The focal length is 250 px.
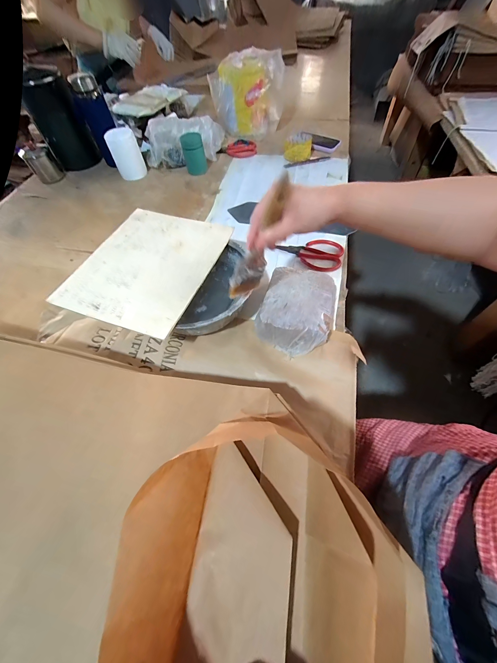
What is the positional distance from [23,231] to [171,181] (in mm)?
425

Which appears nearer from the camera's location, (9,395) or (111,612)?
(111,612)

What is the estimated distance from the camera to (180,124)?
79.1cm

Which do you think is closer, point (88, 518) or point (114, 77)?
point (88, 518)

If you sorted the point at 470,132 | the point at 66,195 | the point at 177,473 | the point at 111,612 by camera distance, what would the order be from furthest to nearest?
1. the point at 470,132
2. the point at 66,195
3. the point at 177,473
4. the point at 111,612

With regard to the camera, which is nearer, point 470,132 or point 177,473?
point 177,473

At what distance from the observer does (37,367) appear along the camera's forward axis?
0.32 meters

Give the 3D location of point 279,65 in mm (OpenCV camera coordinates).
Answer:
(95, -816, 771)

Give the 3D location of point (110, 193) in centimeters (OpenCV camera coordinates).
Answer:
(-41.2, -41.0, 75.0)

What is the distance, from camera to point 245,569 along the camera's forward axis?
0.694ft

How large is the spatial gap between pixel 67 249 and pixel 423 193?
28.95 inches

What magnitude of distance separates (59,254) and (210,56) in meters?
1.68

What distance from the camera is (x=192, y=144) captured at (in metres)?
0.74

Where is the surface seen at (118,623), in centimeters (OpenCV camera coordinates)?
(-8.1, 18.1, 15.6)

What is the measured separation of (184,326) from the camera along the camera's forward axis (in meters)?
0.39

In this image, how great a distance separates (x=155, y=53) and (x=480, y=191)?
6.262ft

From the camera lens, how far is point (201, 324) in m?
0.39

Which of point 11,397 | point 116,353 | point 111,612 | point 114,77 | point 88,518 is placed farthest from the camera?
point 114,77

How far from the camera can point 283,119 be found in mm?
1038

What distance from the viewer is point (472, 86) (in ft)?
4.28

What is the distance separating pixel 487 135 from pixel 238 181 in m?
1.20

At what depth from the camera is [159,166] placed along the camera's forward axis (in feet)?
2.67

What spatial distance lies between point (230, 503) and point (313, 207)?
336 millimetres
